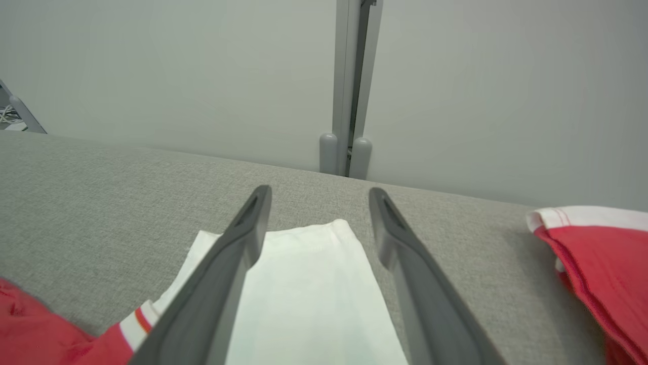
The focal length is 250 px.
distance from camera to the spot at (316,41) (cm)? 41.6
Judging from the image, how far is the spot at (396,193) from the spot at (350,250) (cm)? 9.7
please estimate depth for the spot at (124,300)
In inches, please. 5.7
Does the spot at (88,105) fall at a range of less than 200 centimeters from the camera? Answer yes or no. yes
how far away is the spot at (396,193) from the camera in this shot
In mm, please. 249
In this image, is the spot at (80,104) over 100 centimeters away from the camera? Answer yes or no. no
